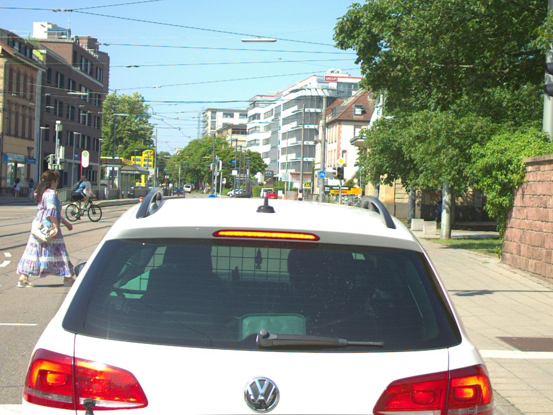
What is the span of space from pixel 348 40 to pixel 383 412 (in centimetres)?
2459

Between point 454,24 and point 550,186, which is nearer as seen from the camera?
point 550,186

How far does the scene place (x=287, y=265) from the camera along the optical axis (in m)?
3.84

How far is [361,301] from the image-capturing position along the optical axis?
12.6 feet

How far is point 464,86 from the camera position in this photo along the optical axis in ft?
93.7

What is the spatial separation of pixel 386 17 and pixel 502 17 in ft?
11.2

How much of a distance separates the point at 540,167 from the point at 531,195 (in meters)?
0.86

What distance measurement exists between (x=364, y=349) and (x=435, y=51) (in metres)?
22.1

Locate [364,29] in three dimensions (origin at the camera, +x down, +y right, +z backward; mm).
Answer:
(-4154, 2080, -27891)

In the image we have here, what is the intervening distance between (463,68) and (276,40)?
29.5 metres

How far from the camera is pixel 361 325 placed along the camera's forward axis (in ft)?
12.5

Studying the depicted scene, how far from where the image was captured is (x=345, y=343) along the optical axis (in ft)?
12.3

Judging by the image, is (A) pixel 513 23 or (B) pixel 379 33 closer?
(A) pixel 513 23

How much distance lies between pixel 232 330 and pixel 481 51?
2304cm

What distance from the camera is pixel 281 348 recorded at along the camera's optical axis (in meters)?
3.72

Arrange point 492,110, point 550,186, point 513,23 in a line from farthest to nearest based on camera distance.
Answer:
point 492,110
point 513,23
point 550,186

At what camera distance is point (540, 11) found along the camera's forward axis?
25988 millimetres

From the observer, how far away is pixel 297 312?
3.88 metres

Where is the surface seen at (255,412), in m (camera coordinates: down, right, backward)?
(0.61, -0.06, -3.58)

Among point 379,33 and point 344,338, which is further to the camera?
point 379,33

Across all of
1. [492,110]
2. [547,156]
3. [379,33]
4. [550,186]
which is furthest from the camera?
[492,110]

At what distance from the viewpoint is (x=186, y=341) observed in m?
3.71

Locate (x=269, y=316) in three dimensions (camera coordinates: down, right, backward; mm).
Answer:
(357, -24, -3902)
